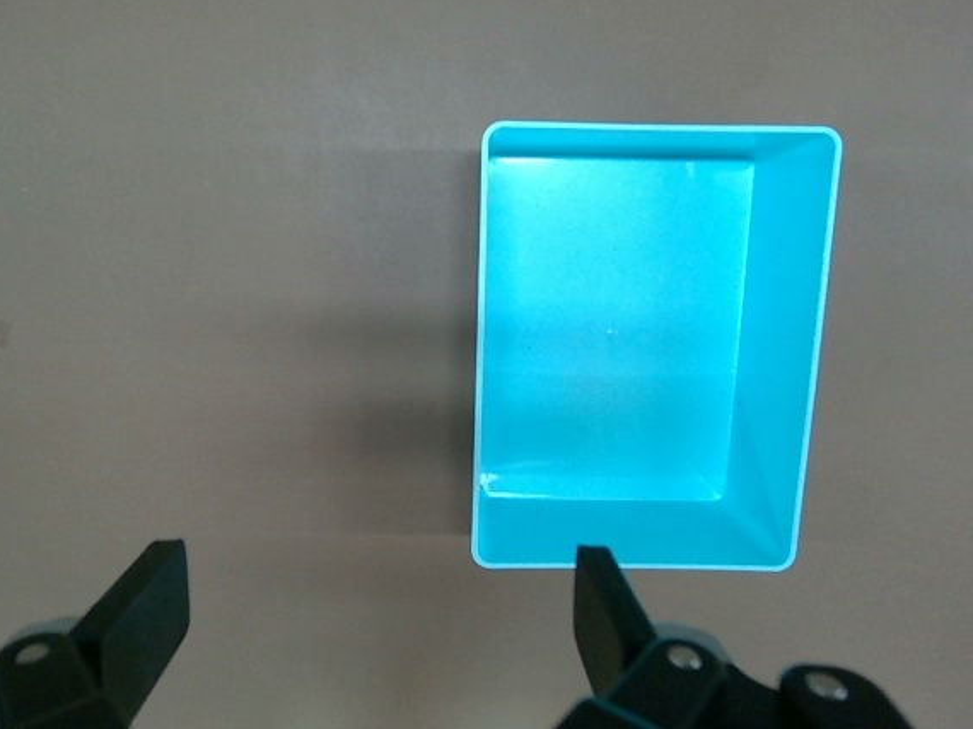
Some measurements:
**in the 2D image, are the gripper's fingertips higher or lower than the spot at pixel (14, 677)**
higher

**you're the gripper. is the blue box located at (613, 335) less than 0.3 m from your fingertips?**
nope

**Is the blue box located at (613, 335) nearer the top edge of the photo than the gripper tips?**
yep

